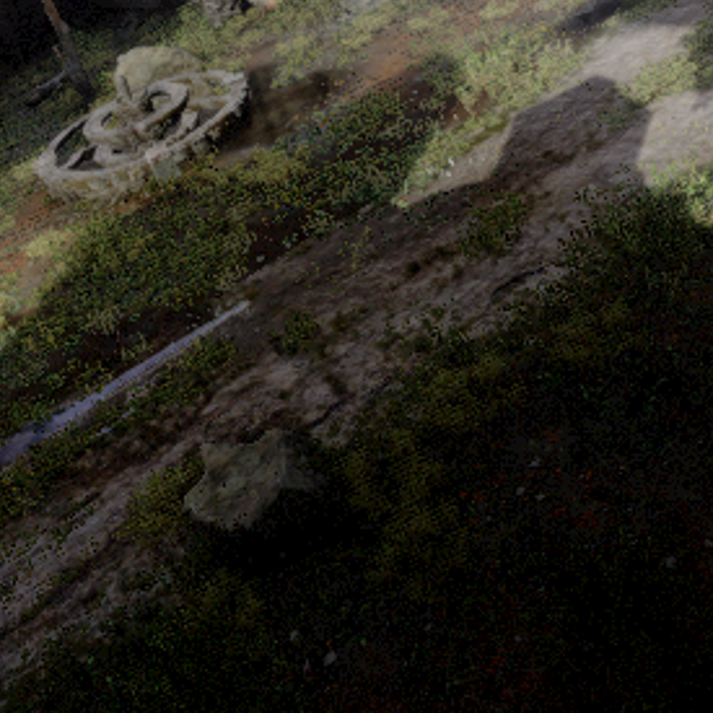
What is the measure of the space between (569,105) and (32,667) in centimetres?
958

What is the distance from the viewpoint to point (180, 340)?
1026cm

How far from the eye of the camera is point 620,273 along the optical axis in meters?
8.74

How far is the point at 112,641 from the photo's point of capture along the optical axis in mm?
7076

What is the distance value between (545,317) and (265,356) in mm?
3146

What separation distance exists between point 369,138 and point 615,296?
5.93 m

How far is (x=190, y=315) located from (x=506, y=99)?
5727 millimetres

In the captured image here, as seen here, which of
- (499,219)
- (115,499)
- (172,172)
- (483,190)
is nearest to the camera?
(115,499)

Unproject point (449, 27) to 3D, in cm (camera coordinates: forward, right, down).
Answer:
(1558, 171, -598)

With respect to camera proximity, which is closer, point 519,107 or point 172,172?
point 519,107

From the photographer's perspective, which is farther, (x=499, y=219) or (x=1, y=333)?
(x=1, y=333)

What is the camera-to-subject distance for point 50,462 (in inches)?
355

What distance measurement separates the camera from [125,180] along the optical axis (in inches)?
558

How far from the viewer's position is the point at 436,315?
29.4 feet

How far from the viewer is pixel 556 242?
9453mm

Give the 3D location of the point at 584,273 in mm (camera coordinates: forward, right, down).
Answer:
(8796, 2395, -851)

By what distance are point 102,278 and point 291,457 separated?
231 inches

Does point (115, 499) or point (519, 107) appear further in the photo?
point (519, 107)

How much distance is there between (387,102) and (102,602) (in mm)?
9512

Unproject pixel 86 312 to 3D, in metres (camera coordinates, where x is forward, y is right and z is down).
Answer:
(11.72, -3.80, -0.60)

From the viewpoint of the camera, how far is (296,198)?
1235cm

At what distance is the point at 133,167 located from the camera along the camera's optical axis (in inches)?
553

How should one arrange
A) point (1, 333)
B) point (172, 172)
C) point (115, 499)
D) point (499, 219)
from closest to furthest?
1. point (115, 499)
2. point (499, 219)
3. point (1, 333)
4. point (172, 172)
